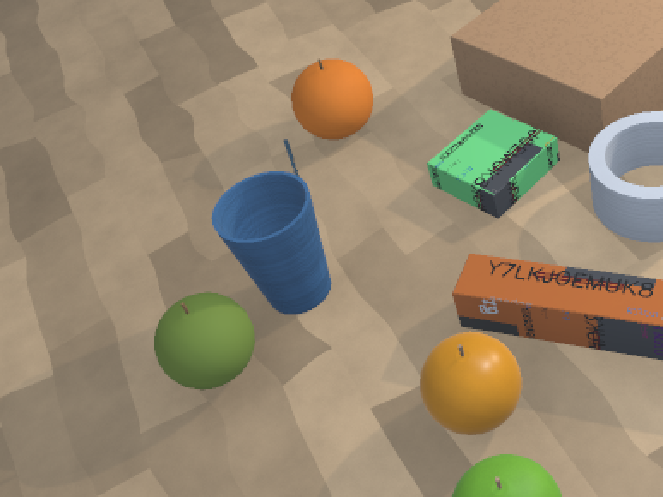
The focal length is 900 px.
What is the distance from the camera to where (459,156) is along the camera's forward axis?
0.758 m

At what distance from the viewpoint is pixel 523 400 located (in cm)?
61.1

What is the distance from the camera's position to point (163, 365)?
2.198 feet

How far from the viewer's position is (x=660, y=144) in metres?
0.709

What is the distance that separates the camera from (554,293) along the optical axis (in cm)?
61.5

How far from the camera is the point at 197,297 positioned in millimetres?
678

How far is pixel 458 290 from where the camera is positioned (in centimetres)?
64.2

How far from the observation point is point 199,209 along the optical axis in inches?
33.38

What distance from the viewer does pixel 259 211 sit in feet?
2.360
